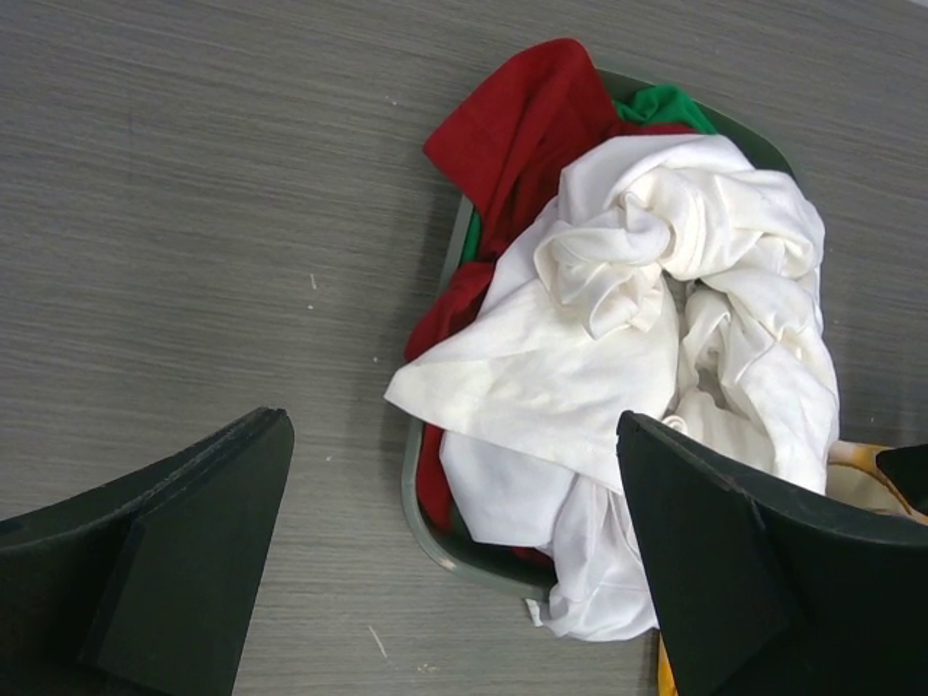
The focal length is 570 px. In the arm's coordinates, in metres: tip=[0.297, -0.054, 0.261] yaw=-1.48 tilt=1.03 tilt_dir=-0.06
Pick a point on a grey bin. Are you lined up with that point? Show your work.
Grey bin: pixel (485, 564)
Spot straight below the gripper: (367, 425)
Error right in the image ≈ 0.067 m
Error up in the image ≈ -0.083 m
Image right, in the arm's axes = (cos(yaw), sin(yaw)) = (cos(-1.48), sin(-1.48)) = (0.091, -0.996)
Image up, in the arm's axes = (-sin(yaw), cos(yaw)) = (0.996, 0.091)
Move = error right * image right + error up * image up = 0.067 * (0.091, -0.996) + (-0.083) * (0.996, 0.091) = (-0.077, -0.074) m
New position = tip + move = (0.297, -0.054) + (-0.077, -0.074) = (0.220, -0.128) m
Distance to move = sqrt((-0.077)^2 + (-0.074)^2) = 0.107 m
Lined up (within 0.02 m)? 0.107 >= 0.02, so no
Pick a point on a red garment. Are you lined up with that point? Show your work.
Red garment: pixel (543, 109)
Spot straight below the gripper: (367, 425)
Error right in the image ≈ 0.097 m
Error up in the image ≈ 0.195 m
Image right, in the arm's axes = (cos(yaw), sin(yaw)) = (cos(-1.48), sin(-1.48)) = (0.091, -0.996)
Image up, in the arm's axes = (-sin(yaw), cos(yaw)) = (0.996, 0.091)
Move = error right * image right + error up * image up = 0.097 * (0.091, -0.996) + 0.195 * (0.996, 0.091) = (0.203, -0.079) m
New position = tip + move = (0.297, -0.054) + (0.203, -0.079) = (0.500, -0.133) m
Distance to move = sqrt(0.203^2 + (-0.079)^2) = 0.218 m
Lined up (within 0.02 m)? 0.218 >= 0.02, so no
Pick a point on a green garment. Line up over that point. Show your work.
Green garment: pixel (656, 105)
Spot straight below the gripper: (367, 425)
Error right in the image ≈ 0.187 m
Error up in the image ≈ 0.220 m
Image right, in the arm's axes = (cos(yaw), sin(yaw)) = (cos(-1.48), sin(-1.48)) = (0.091, -0.996)
Image up, in the arm's axes = (-sin(yaw), cos(yaw)) = (0.996, 0.091)
Move = error right * image right + error up * image up = 0.187 * (0.091, -0.996) + 0.220 * (0.996, 0.091) = (0.236, -0.166) m
New position = tip + move = (0.297, -0.054) + (0.236, -0.166) = (0.533, -0.220) m
Distance to move = sqrt(0.236^2 + (-0.166)^2) = 0.289 m
Lined up to begin with (within 0.02 m)? 0.289 >= 0.02, so no
